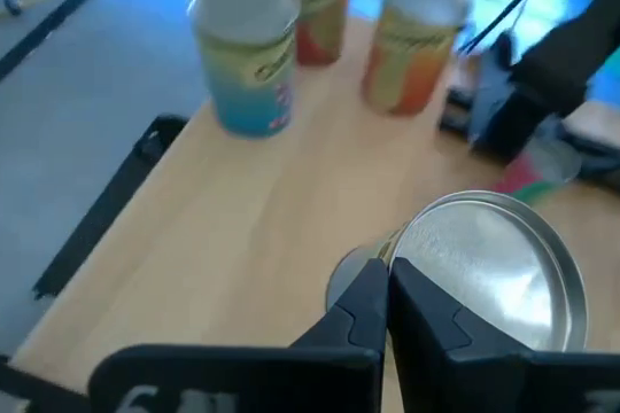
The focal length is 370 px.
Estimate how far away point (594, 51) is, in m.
0.40
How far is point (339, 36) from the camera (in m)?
0.34
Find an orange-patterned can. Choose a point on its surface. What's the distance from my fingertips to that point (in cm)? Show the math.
Where the fingertips would meet: pixel (385, 275), depth ≈ 11.0 cm
Orange-patterned can: pixel (412, 40), depth ≈ 27.7 cm
Ahead = object depth - fingertip depth = 27.7 - 11.0 = 16.7 cm
Right of the fingertips ≈ 3.6 cm
Down from the fingertips ≈ -14.6 cm
Total distance = √(ahead² + right² + down²) = √(16.7² + 3.6² + (-14.6)²) = 22.5 cm
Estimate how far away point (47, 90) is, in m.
1.43
